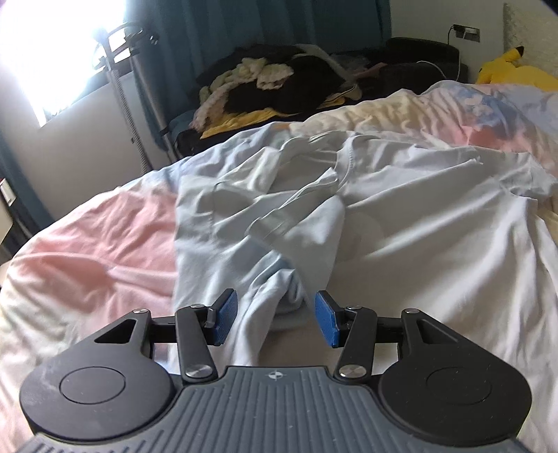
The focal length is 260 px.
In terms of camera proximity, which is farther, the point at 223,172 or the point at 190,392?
the point at 223,172

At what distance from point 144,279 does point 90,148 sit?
55.82 inches

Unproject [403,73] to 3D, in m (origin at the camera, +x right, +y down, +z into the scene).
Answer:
(0.533, -0.670, 0.842)

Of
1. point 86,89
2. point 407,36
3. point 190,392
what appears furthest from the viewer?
point 407,36

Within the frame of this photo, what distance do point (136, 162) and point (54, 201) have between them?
0.656 metres

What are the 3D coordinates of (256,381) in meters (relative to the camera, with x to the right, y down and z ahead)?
(-0.005, 0.037, 0.058)

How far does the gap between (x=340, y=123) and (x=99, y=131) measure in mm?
1369

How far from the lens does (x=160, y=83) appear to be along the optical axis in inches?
42.74

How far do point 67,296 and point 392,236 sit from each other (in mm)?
396

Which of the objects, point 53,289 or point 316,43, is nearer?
point 53,289

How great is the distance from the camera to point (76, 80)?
0.963 metres

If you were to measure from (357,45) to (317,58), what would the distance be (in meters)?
0.654

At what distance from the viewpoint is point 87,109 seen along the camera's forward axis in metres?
1.047

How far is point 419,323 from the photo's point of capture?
0.084m

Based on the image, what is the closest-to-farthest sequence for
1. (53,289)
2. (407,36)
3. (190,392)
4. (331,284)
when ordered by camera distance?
(190,392) < (331,284) < (53,289) < (407,36)

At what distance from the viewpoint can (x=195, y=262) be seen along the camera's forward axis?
0.225 metres

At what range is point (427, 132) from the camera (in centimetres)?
41.8

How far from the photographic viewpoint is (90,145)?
1.169 metres

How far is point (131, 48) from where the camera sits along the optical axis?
74.6 cm

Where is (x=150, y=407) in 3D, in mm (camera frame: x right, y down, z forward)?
(-30, 41, 47)

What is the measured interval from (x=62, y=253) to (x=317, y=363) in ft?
1.173

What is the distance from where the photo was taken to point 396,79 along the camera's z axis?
858 mm

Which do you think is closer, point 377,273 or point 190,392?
point 190,392
